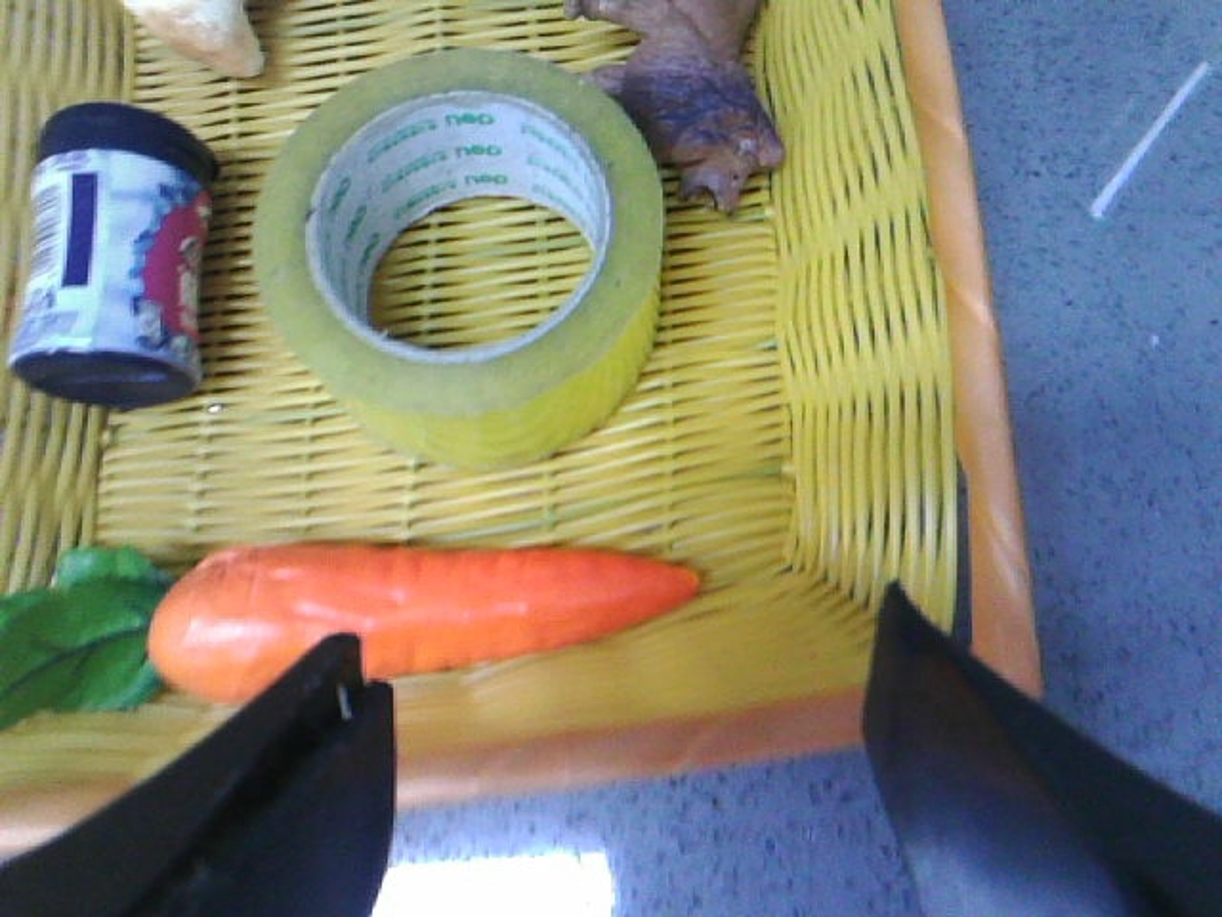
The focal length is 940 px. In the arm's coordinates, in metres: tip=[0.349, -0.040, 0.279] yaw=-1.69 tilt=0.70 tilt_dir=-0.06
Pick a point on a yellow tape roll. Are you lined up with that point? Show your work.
Yellow tape roll: pixel (440, 128)
Spot straight below the gripper: (650, 726)
Error right in the picture ≈ -0.056 m
Error up in the picture ≈ 0.167 m
Picture right, in the arm's axes = (cos(yaw), sin(yaw)) = (cos(-1.69), sin(-1.69)) = (-0.119, -0.993)
Picture up, in the arm's axes = (-sin(yaw), cos(yaw)) = (0.993, -0.119)
Move = error right × picture right + error up × picture up = -0.056 × (-0.119, -0.993) + 0.167 × (0.993, -0.119) = (0.172, 0.036) m
Goal = tip + move = (0.349, -0.040) + (0.172, 0.036) = (0.521, -0.004) m
Length of the move = √(0.172² + 0.036²) = 0.176 m
Lined up (within 0.02 m)? 0.176 ≥ 0.02, so no
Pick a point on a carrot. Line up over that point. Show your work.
Carrot: pixel (239, 619)
Spot straight below the gripper: (650, 726)
Error right in the picture ≈ -0.101 m
Error up in the picture ≈ 0.027 m
Picture right, in the arm's axes = (cos(yaw), sin(yaw)) = (cos(-1.69), sin(-1.69)) = (-0.119, -0.993)
Picture up, in the arm's axes = (-sin(yaw), cos(yaw)) = (0.993, -0.119)
Move = error right × picture right + error up × picture up = -0.101 × (-0.119, -0.993) + 0.027 × (0.993, -0.119) = (0.039, 0.097) m
Goal = tip + move = (0.349, -0.040) + (0.039, 0.097) = (0.388, 0.057) m
Length of the move = √(0.039² + 0.097²) = 0.105 m
Lined up before the move (within 0.02 m)? 0.105 ≥ 0.02, so no
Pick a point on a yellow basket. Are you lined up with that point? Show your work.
Yellow basket: pixel (799, 425)
Spot straight below the gripper: (650, 726)
Error right in the picture ≈ 0.046 m
Error up in the picture ≈ 0.086 m
Picture right, in the arm's axes = (cos(yaw), sin(yaw)) = (cos(-1.69), sin(-1.69)) = (-0.119, -0.993)
Picture up, in the arm's axes = (-sin(yaw), cos(yaw)) = (0.993, -0.119)
Move = error right × picture right + error up × picture up = 0.046 × (-0.119, -0.993) + 0.086 × (0.993, -0.119) = (0.080, -0.056) m
Goal = tip + move = (0.349, -0.040) + (0.080, -0.056) = (0.429, -0.096) m
Length of the move = √(0.080² + (-0.056)²) = 0.098 m
Lined up (within 0.02 m)? 0.098 ≥ 0.02, so no
